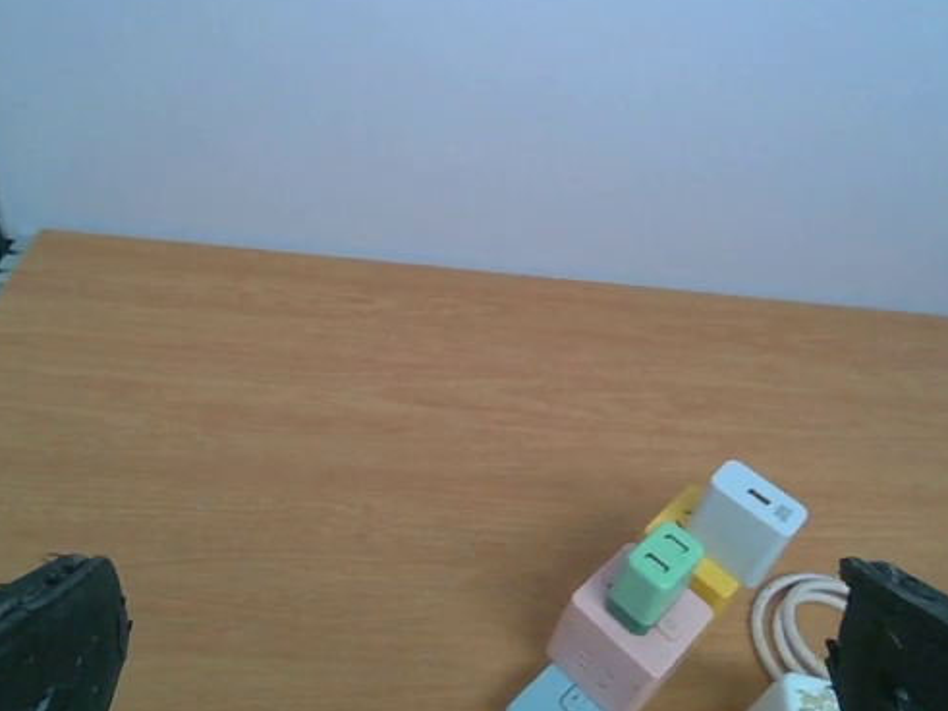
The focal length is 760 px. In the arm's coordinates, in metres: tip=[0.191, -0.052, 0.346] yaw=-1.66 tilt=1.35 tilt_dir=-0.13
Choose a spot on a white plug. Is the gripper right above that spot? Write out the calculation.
White plug: pixel (748, 520)
Going straight down, the gripper lands: below the image
Error right in the image ≈ 0.189 m
Error up in the image ≈ 0.202 m
Image right, in the arm's axes = (cos(yaw), sin(yaw)) = (cos(-1.66), sin(-1.66)) = (-0.089, -0.996)
Image up, in the arm's axes = (-sin(yaw), cos(yaw)) = (0.996, -0.089)
Move = error right * image right + error up * image up = 0.189 * (-0.089, -0.996) + 0.202 * (0.996, -0.089) = (0.184, -0.206) m
Target = tip + move = (0.191, -0.052) + (0.184, -0.206) = (0.375, -0.258) m
Distance to move = sqrt(0.184^2 + (-0.206)^2) = 0.276 m
Lined up (within 0.02 m)? 0.276 >= 0.02, so no
